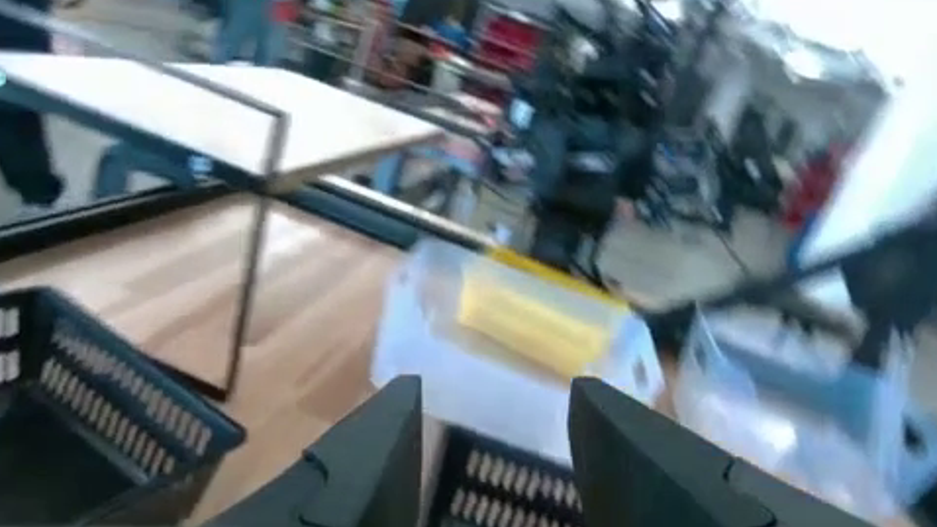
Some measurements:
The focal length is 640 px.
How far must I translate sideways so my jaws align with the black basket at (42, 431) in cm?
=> 21.5 left
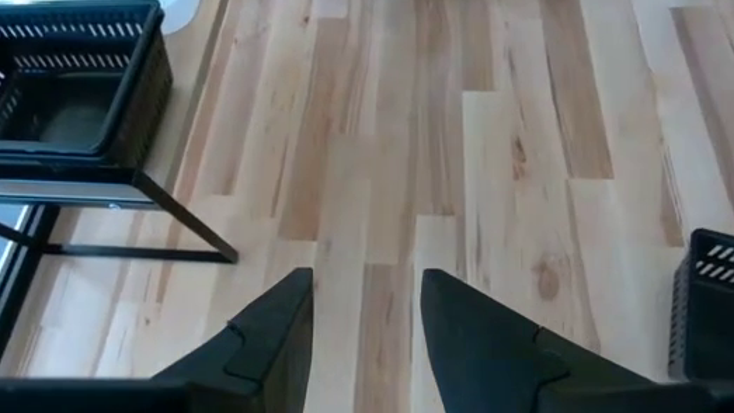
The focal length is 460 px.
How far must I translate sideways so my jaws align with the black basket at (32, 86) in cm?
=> 23.8 left
